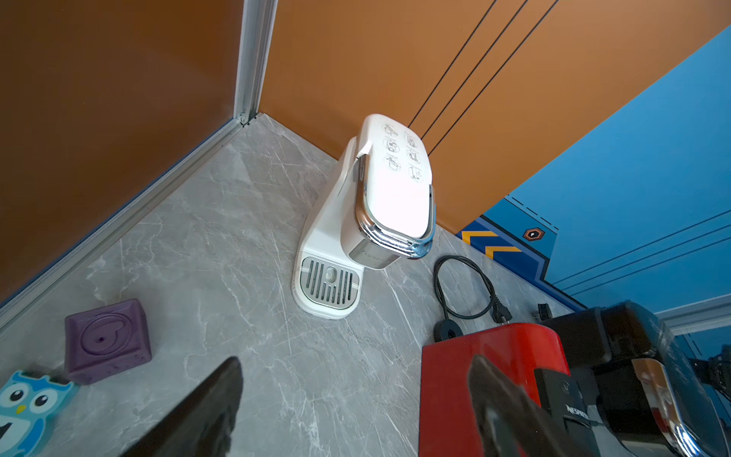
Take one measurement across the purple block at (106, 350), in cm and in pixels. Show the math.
Actual size: about 6.6 cm
Opposite edges: (96, 308), (113, 374)
Apparent size = sqrt((113 - 96)^2 + (374 - 308)^2) = 68 px
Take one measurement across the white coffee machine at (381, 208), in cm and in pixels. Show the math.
Actual size: about 28.0 cm
Opposite edges: (322, 316), (420, 139)
Apparent size = sqrt((420 - 322)^2 + (316 - 139)^2) = 202 px
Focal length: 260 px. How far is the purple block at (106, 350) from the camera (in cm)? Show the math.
Distance = focal length * actual size / apparent size = 260 * 6.6 / 68 = 25.2 cm
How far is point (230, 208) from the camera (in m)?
0.431
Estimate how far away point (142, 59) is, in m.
0.301
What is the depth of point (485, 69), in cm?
44.8
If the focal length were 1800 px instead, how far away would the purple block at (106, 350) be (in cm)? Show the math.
Distance = focal length * actual size / apparent size = 1800 * 6.6 / 68 = 174.7 cm
